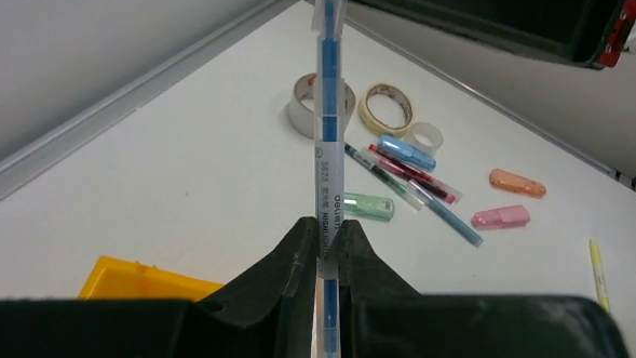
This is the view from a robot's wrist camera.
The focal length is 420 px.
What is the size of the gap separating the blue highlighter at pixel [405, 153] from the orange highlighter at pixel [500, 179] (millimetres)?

84

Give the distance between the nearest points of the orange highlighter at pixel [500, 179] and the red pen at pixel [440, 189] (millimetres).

60

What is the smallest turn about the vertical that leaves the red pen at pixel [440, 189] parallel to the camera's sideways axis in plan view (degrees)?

28

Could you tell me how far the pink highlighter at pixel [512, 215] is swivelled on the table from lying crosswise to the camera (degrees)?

10

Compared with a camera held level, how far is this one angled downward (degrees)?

52

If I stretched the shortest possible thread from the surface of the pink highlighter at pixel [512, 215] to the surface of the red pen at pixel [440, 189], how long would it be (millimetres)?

29

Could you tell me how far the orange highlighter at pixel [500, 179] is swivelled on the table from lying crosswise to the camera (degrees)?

16

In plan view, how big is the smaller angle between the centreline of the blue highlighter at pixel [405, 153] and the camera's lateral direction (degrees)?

21

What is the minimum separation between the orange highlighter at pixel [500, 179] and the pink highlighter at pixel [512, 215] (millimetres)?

30

